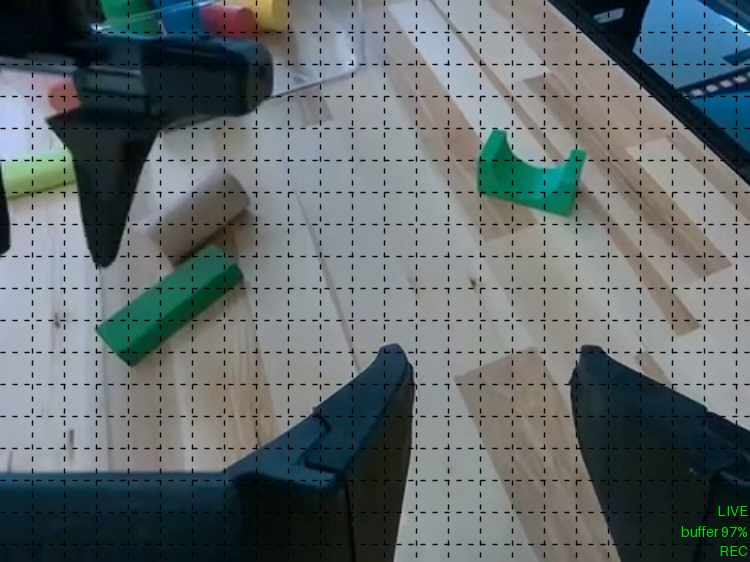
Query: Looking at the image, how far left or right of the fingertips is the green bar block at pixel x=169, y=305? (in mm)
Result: Left by 155 millimetres.
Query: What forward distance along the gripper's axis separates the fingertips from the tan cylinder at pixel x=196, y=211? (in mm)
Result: 191 millimetres.
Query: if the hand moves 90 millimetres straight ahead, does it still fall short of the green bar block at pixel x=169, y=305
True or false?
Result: True.
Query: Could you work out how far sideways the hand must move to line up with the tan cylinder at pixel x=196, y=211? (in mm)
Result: Left by 154 millimetres.
